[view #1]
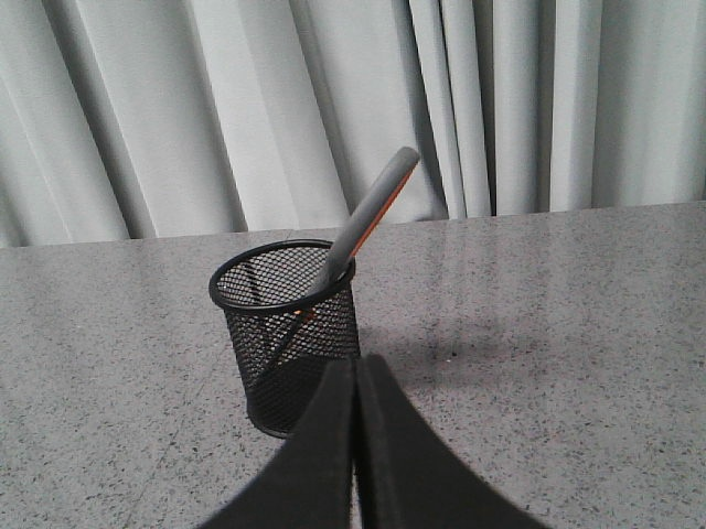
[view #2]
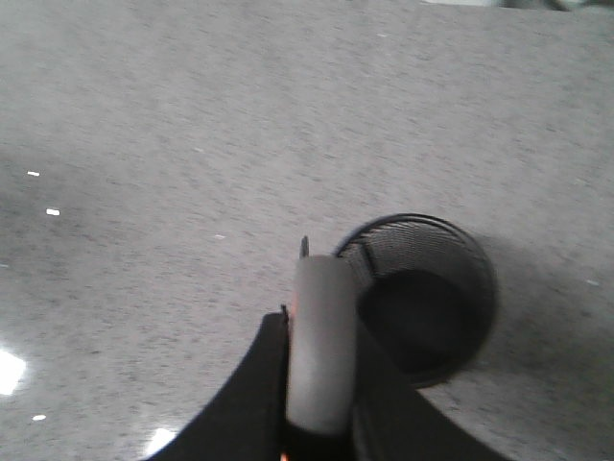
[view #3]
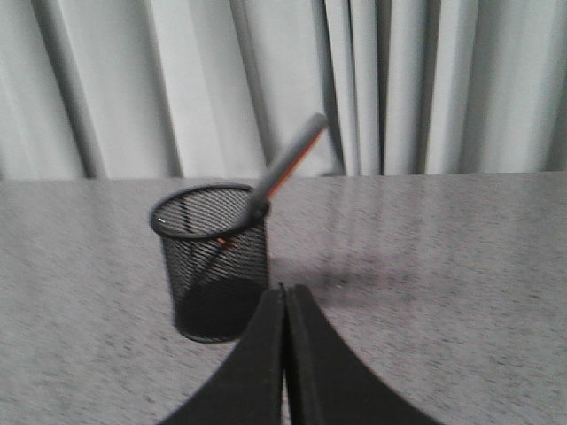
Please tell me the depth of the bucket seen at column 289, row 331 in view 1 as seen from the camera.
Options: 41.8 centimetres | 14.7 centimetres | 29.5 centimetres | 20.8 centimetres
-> 29.5 centimetres
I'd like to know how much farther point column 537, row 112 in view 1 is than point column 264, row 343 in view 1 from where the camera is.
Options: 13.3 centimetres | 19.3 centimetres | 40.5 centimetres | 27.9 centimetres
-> 27.9 centimetres
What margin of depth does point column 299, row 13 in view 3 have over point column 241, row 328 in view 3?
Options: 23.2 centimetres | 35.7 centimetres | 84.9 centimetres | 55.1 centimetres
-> 23.2 centimetres
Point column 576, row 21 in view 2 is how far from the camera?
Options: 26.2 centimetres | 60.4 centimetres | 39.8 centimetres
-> 39.8 centimetres
